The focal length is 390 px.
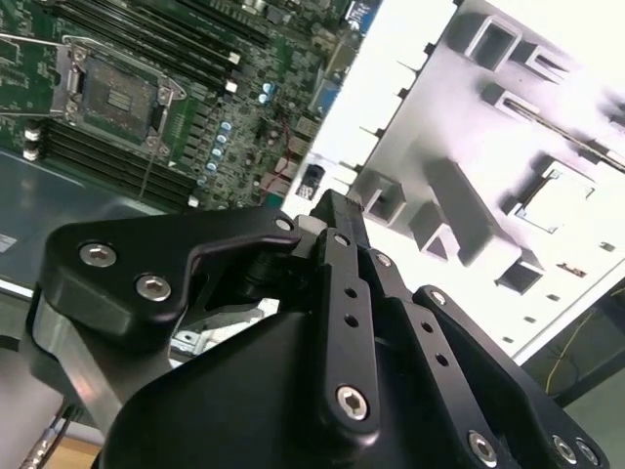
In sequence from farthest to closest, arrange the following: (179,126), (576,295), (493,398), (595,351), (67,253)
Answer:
(595,351) > (576,295) > (179,126) > (493,398) > (67,253)

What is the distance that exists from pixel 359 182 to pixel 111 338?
327 millimetres

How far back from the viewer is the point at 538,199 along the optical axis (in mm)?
360

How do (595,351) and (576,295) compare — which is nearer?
(576,295)

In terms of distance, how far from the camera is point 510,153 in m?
0.354

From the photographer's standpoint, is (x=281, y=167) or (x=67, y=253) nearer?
(x=67, y=253)

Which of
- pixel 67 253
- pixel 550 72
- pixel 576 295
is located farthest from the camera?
pixel 576 295

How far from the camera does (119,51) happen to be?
30.9 cm

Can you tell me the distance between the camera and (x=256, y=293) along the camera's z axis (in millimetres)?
108

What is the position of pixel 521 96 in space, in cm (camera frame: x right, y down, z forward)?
(18.0, -11.6, 32.7)

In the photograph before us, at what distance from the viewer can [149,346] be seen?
0.069 m

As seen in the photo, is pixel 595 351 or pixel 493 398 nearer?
pixel 493 398

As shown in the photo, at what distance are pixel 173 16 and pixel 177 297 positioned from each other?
11.66 inches

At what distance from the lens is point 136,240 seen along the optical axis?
0.260 feet

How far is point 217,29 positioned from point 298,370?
299 millimetres

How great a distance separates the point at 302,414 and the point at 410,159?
327 millimetres

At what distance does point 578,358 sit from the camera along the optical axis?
5.461 feet

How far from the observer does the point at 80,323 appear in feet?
0.224

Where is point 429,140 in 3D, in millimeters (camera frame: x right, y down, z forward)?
(108, -84, 351)

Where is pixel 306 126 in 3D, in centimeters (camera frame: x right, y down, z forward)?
(-0.4, -8.8, 32.0)

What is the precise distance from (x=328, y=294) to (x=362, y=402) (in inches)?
1.10

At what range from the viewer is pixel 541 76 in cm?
30.9

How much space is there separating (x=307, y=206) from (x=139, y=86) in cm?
21.2
